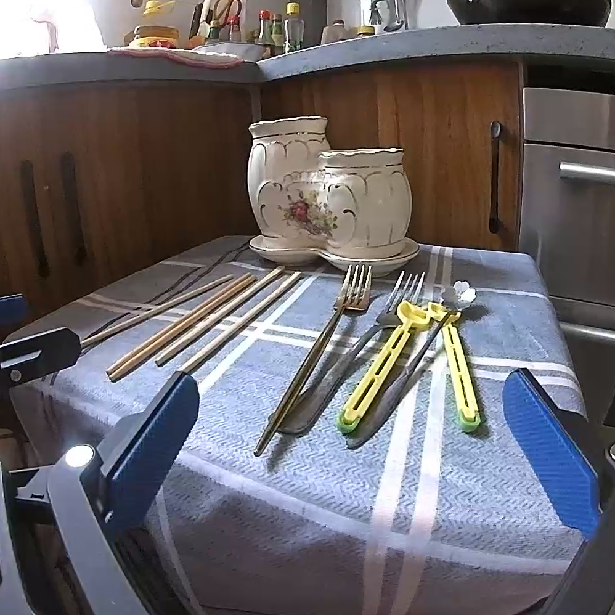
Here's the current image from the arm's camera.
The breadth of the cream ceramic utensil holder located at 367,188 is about 7.8cm.
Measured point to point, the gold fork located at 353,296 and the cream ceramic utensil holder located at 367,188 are 9.3cm apart.
